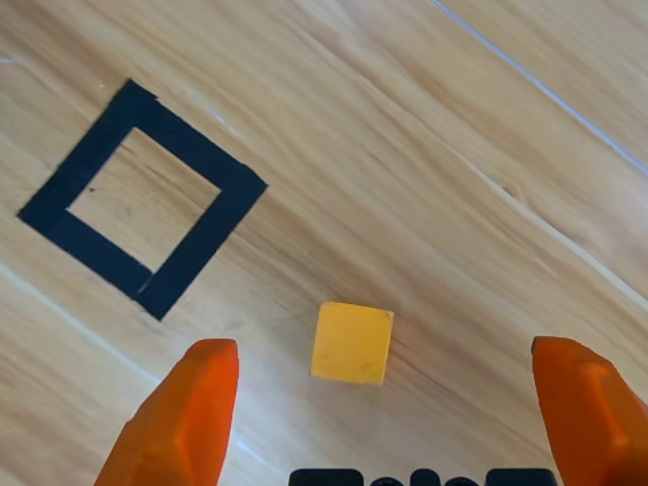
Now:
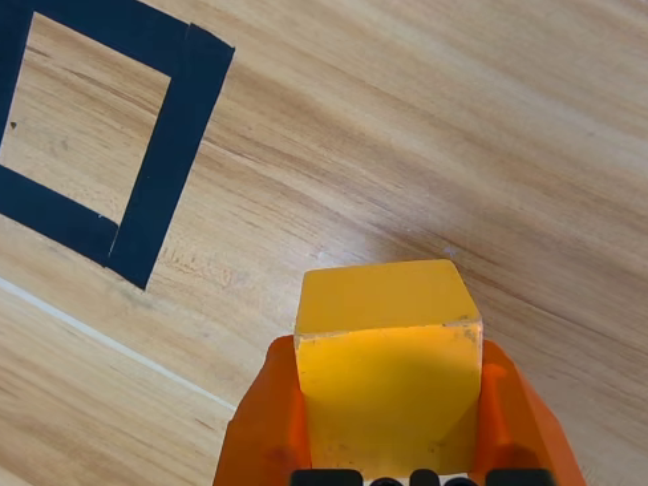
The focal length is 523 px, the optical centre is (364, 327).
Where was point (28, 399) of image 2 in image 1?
[26, 390]
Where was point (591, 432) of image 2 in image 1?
[448, 462]
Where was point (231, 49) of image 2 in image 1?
[266, 185]
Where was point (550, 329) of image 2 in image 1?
[431, 392]
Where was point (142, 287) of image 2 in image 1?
[159, 319]
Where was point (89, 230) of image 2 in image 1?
[128, 272]
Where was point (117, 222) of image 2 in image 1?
[153, 271]
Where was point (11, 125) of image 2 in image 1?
[89, 189]
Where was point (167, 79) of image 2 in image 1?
[219, 190]
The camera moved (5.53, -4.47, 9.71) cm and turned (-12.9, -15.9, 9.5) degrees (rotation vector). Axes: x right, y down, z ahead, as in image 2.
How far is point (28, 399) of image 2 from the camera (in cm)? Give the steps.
Same point in image 1: (26, 390)
Lens distortion: small
With the camera's turn undone = (26, 390) rotated by (12.9, 15.9, -9.5) degrees = (210, 308)
Shift in x = 210 - 28 = 182 px
Pixels from centre = 210 - 364 = -154 px
Depth = (focal length * move right - pixels from centre * move ahead) / shift = (523 * 5.53 - (-154) * 9.71) / 182 = (2892.19 - (-1495.34)) / 182 = 4387.53 / 182 = 24.1 cm
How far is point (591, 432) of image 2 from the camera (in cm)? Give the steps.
Same point in image 1: (448, 462)
Lens distortion: small
With the camera's turn undone = (448, 462) rotated by (12.9, 15.9, -9.5) degrees = (616, 319)
Shift in y = 319 - 432 = -113 px
Pixels from centre = 319 - 327 = -8 px
Depth = (focal length * move down - pixels from centre * move ahead) / shift = (523 * (-4.47) - (-8) * 9.71) / (-113) = (-2337.81 - (-77.68)) / (-113) = -2260.13 / (-113) = 20.0 cm
